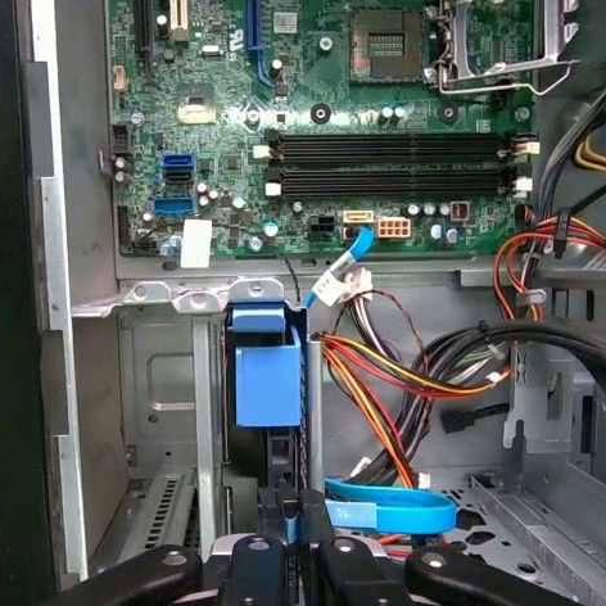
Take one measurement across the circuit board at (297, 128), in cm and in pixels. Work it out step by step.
Real span ≈ 24.2 cm
Opposite edges: (112, 128), (530, 128)
Span in the image = 530 - 112 = 418 px
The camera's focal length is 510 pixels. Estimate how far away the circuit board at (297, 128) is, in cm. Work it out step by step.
Depth = focal length · real span / span in the image = 510 · 24.2 / 418 = 29.5 cm
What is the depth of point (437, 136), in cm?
29.0
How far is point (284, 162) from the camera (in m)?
0.288
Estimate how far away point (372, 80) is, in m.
0.289
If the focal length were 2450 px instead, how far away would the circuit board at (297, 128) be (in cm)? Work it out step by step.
Depth = focal length · real span / span in the image = 2450 · 24.2 / 418 = 141.8 cm
